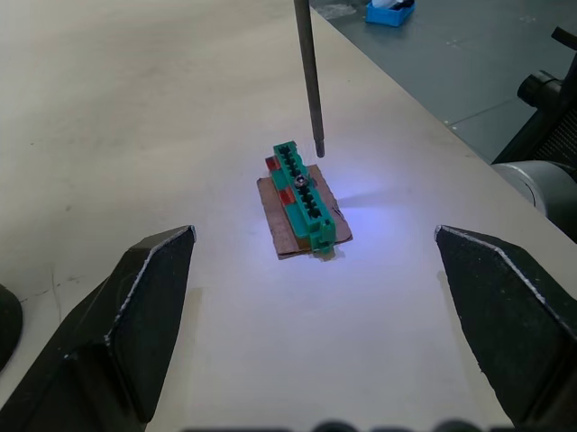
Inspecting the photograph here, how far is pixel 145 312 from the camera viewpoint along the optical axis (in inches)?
2.78

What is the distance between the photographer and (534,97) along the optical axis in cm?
45.4

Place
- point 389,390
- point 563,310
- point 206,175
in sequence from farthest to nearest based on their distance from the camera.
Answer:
1. point 206,175
2. point 389,390
3. point 563,310

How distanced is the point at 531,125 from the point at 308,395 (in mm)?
533

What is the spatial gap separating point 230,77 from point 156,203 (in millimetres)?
99

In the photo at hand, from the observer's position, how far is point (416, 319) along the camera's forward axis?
10.8cm

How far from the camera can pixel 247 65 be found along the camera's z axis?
217 mm

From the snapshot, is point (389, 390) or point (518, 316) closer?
point (518, 316)

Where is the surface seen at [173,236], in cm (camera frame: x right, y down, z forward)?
(-2.9, 0.6, 9.0)

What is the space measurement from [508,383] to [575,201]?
23.7 cm

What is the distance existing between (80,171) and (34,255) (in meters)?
0.05

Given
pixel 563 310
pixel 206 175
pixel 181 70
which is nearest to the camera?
pixel 563 310

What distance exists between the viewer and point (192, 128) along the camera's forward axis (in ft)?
0.59

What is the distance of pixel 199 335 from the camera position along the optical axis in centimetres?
11.1

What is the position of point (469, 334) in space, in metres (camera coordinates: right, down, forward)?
(0.043, 0.029, 0.084)

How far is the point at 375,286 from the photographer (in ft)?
0.38

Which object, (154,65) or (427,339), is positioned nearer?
(427,339)

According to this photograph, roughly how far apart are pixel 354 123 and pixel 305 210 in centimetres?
7.0

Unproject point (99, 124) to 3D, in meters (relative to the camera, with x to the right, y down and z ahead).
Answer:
(-0.102, -0.048, 0.192)

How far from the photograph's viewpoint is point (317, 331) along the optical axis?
0.356ft

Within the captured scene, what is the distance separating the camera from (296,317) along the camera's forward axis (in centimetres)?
11.2

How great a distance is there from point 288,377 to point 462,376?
0.05m
